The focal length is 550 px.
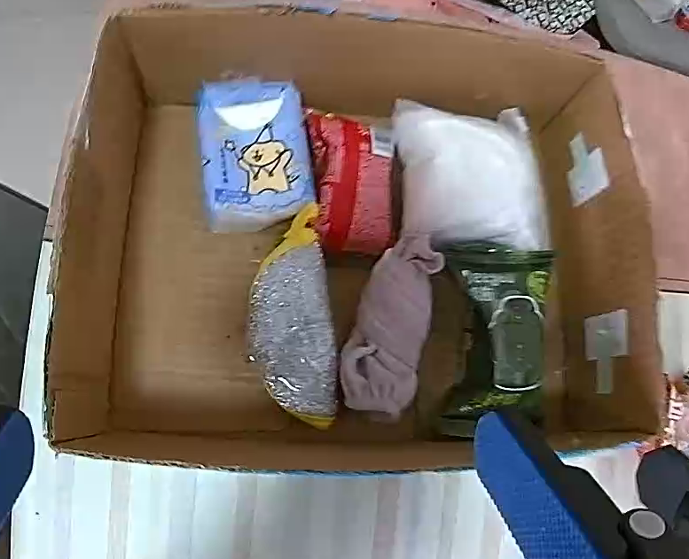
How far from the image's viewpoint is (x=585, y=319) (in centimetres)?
35.6

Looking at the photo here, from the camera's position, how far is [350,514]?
33.8cm

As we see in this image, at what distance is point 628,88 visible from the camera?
46.3 cm

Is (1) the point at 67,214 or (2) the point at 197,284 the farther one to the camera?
(2) the point at 197,284

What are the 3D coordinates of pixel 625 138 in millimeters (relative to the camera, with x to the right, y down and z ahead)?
(186, -87, 313)

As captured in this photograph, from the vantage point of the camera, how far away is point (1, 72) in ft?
3.51

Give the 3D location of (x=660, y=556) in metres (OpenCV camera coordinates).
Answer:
(0.051, 0.043, 0.067)

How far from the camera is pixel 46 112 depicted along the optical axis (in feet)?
3.52

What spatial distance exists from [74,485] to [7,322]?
13.7 cm

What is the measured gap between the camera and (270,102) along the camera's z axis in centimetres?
34.7

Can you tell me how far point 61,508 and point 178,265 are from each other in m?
0.18

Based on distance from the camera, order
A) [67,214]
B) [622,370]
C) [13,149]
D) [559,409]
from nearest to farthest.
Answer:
[67,214] → [622,370] → [559,409] → [13,149]

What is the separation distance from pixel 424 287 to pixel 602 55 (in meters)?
0.34

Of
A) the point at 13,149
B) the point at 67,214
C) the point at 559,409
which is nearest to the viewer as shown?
the point at 67,214

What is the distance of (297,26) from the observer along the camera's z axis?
0.979 feet

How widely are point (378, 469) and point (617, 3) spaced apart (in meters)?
1.05

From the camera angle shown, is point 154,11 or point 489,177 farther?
point 489,177

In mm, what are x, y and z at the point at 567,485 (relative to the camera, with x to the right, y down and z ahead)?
(40, 36, 86)

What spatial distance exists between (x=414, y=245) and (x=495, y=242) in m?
0.06

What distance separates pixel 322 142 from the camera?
1.165 feet

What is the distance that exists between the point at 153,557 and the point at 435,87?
370 mm

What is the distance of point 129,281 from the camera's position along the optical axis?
0.34 meters

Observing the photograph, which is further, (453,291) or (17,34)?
(17,34)
